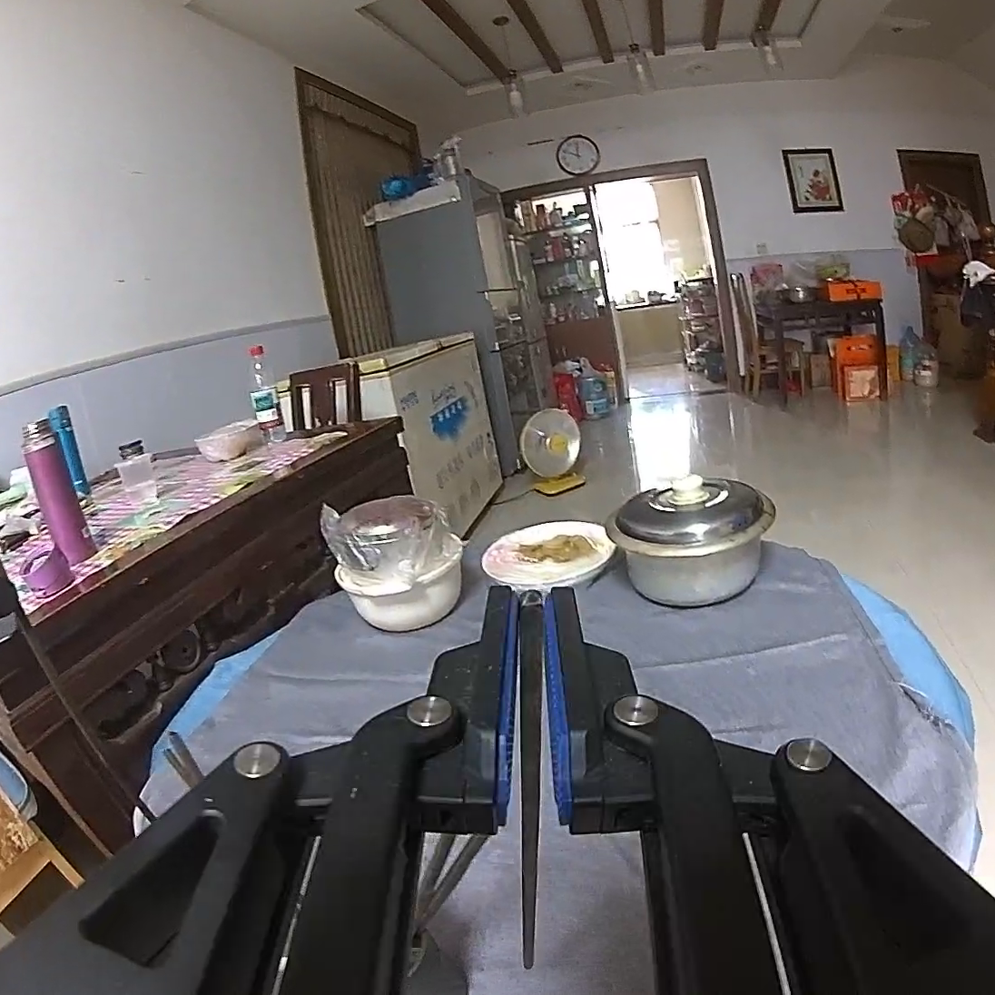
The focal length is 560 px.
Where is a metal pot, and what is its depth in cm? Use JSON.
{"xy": [687, 537], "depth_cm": 63.1}
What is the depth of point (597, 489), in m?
2.863
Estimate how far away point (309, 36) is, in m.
2.165
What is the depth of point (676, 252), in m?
4.613
